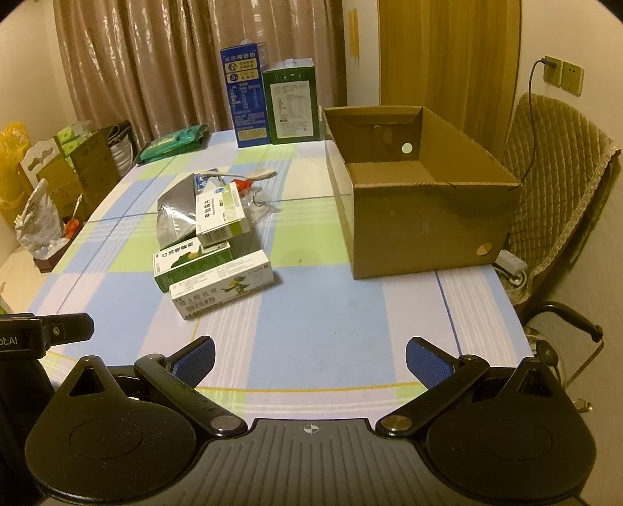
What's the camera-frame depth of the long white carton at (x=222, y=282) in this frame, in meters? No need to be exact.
roughly 0.35 m

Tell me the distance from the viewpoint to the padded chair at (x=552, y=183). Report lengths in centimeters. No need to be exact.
roughly 58 cm

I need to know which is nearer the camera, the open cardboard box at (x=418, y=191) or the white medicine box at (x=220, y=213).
the open cardboard box

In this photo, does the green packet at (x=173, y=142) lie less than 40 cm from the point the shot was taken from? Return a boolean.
false

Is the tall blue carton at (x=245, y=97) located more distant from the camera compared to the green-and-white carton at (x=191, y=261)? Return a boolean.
true

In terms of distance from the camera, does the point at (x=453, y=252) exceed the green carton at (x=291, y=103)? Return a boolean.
false

